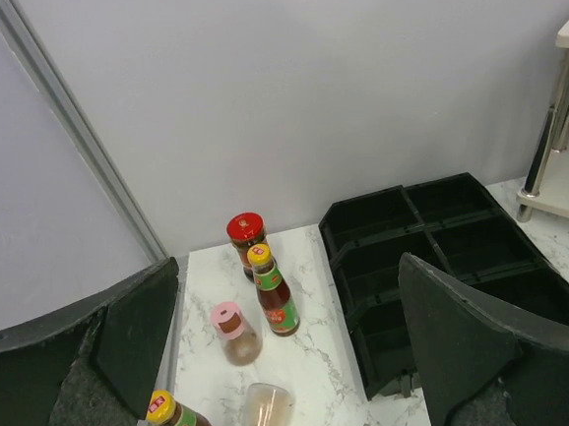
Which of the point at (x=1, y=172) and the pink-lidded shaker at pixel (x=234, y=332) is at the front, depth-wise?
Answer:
Going with the point at (x=1, y=172).
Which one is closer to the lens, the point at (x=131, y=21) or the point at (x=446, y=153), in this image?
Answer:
The point at (x=131, y=21) is in front.
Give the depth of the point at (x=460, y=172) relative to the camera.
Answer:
809 millimetres from the camera.
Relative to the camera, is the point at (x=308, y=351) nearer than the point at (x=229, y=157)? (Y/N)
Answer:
Y.
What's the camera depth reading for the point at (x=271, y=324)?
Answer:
Roughly 633 millimetres.
